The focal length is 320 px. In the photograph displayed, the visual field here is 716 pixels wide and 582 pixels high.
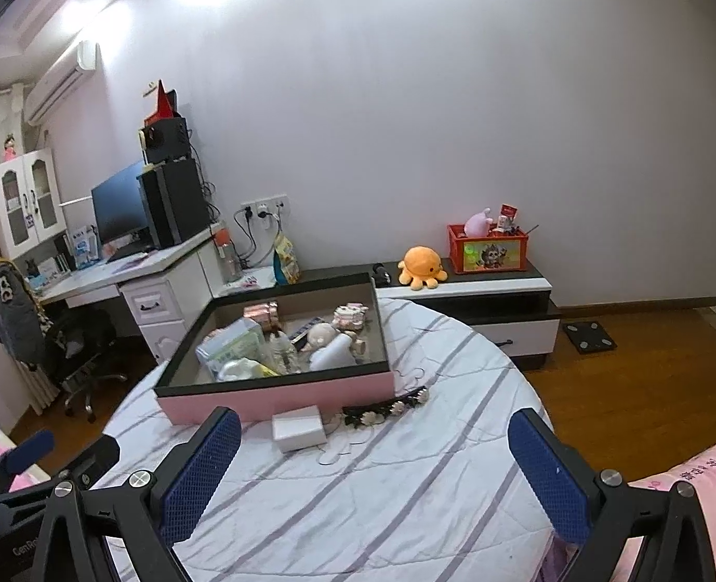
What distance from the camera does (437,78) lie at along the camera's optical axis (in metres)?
1.156

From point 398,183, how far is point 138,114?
1512 millimetres

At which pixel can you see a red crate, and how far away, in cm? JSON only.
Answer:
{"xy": [487, 250], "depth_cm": 125.1}

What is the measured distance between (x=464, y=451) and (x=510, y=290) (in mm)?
1023

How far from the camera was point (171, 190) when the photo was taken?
1.172 m

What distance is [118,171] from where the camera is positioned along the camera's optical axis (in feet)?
4.688

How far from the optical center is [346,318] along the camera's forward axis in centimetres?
45.3

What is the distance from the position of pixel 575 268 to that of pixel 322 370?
65.53 inches

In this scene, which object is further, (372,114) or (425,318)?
(372,114)

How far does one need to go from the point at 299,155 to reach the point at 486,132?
849 millimetres

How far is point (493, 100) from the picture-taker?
116.4 centimetres

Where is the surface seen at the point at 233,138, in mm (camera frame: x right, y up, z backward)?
(-605, 747, -1346)

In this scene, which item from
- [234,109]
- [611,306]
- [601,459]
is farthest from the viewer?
[611,306]

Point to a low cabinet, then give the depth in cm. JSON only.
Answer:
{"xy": [482, 296], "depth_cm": 115.9}

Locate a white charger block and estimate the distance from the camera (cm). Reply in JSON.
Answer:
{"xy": [299, 428], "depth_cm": 28.8}

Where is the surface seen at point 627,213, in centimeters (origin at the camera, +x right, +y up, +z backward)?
(145.4, 46.9, -125.4)

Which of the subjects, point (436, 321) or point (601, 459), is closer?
point (436, 321)

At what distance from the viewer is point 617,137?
3.604ft

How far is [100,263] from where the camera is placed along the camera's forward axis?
4.878 feet

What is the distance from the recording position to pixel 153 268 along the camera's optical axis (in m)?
1.069
